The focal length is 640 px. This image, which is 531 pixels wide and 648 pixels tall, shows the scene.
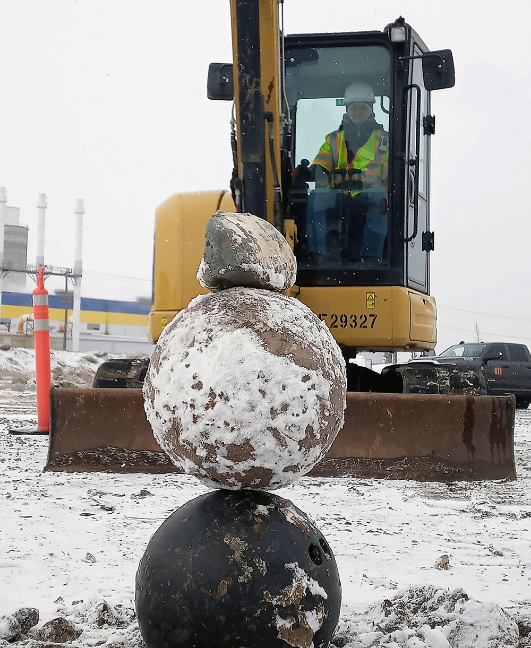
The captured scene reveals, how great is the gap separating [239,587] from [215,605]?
71mm

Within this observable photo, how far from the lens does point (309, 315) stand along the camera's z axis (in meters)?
1.81

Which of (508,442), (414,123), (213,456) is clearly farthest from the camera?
(414,123)

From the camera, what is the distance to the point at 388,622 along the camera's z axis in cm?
200

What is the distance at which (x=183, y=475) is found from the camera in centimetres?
430

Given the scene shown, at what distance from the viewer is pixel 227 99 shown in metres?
4.83

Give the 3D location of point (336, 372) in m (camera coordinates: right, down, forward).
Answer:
(0.19, 0.13, 1.73)

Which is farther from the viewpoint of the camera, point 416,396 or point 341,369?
point 416,396

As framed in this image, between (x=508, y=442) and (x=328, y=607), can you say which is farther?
(x=508, y=442)

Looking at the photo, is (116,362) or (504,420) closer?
(504,420)

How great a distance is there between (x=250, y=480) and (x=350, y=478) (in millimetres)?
2687

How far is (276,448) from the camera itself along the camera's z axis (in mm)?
1625

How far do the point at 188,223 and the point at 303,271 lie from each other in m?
0.94

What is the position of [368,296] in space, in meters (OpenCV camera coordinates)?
(0.73, -0.19, 4.54)

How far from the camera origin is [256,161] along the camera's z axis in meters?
4.27

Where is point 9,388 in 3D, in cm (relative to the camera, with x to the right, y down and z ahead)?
(-582, 146, 1451)

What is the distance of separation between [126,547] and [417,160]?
3525mm

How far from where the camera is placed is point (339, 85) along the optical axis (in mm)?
4727

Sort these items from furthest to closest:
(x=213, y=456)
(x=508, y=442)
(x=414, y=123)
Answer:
1. (x=414, y=123)
2. (x=508, y=442)
3. (x=213, y=456)

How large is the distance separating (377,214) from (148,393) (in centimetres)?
336

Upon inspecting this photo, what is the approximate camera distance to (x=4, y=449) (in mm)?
5121

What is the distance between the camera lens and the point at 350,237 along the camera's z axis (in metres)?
4.75

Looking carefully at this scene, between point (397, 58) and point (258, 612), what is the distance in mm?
4230
